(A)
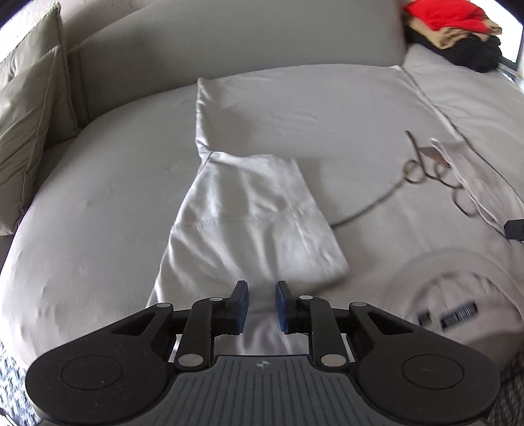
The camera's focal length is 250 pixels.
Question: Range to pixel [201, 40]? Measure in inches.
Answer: 16.4 inches.

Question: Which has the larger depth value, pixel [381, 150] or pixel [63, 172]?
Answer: Pixel [63, 172].

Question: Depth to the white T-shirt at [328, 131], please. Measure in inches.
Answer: 10.9 inches.

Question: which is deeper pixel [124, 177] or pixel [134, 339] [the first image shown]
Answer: Pixel [124, 177].

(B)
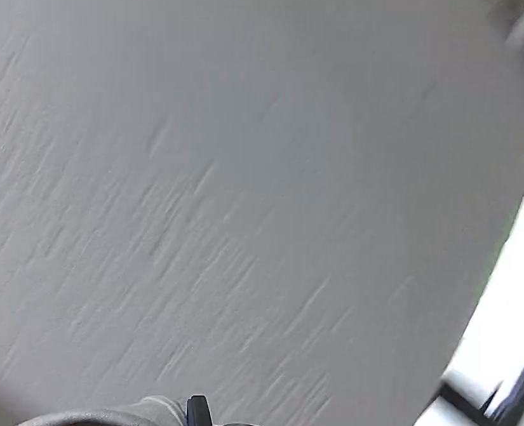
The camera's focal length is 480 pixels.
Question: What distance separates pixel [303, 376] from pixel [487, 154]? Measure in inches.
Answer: 27.8 inches.

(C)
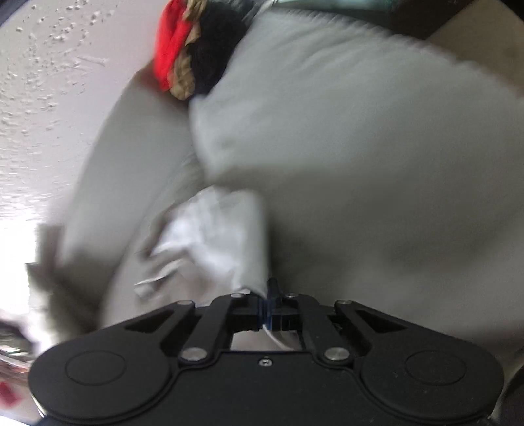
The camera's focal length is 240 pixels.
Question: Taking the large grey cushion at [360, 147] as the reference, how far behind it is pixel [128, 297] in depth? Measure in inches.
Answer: 15.6 inches.

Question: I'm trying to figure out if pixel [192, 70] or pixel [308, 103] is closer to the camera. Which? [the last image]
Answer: Pixel [308, 103].

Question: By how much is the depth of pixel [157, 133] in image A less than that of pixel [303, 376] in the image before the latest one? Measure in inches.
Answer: 22.2 inches.

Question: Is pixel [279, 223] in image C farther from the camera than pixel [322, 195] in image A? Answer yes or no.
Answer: No.

